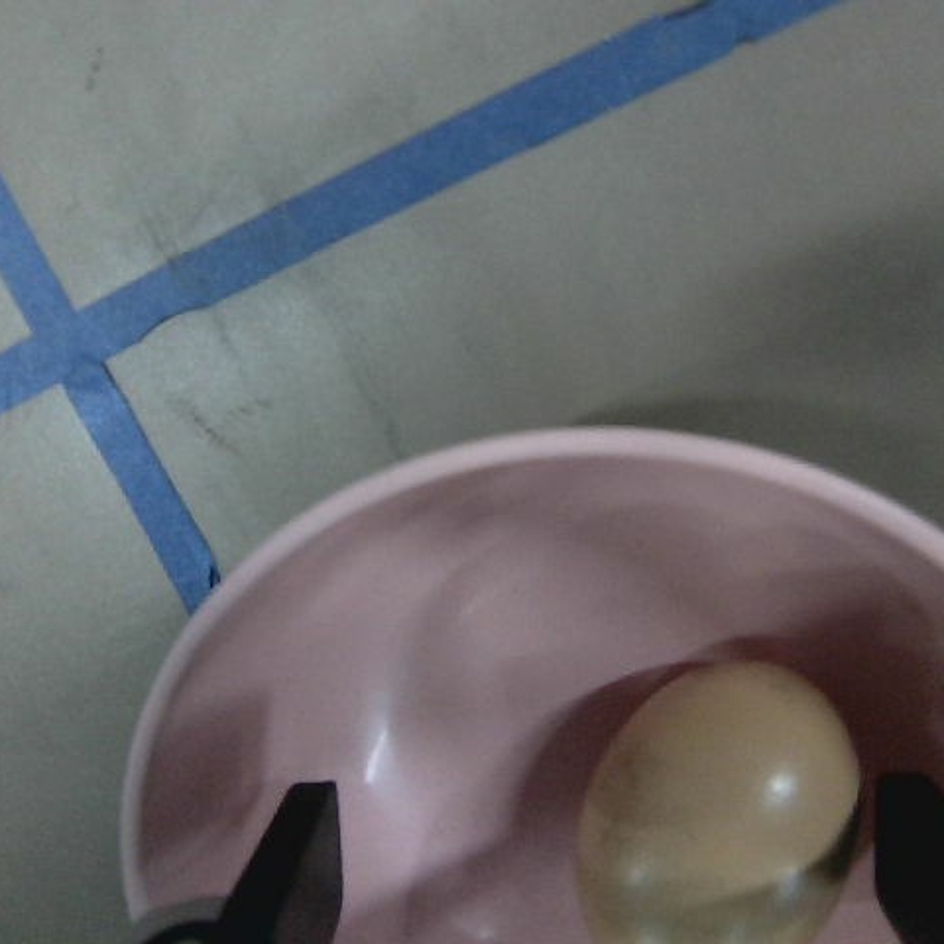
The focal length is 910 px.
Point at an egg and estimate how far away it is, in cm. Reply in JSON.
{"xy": [718, 805], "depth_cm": 14.1}
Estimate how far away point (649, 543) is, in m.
0.154
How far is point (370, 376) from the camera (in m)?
0.166
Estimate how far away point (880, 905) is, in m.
0.146
